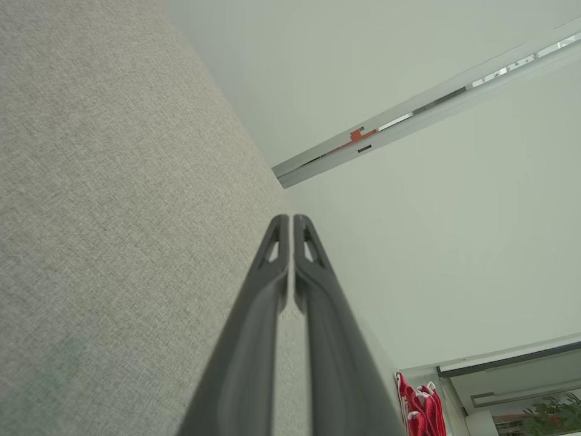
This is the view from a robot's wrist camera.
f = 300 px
**Question:** Pixel [193, 335] closer than pixel [162, 121]? True or false?
**Answer:** true

**Question:** If you measured straight from pixel [86, 412] to pixel [87, 168] with a ruler, what would you get? [m] No need to be exact.
**Answer:** 0.13

**Question:** Compute the depth of pixel [504, 57] in camera coordinates. [m] No need to be exact.
**Answer:** 0.58

**Question:** Could you figure out which of pixel [87, 168] and pixel [86, 412] is farther away?
**Answer:** pixel [87, 168]

**Question:** depth of pixel [370, 59]
[m] No need to be exact.
**Answer:** 0.62

**Question:** distance pixel [54, 33] and pixel [162, 121]
[m] No need to be exact.
**Answer:** 0.09

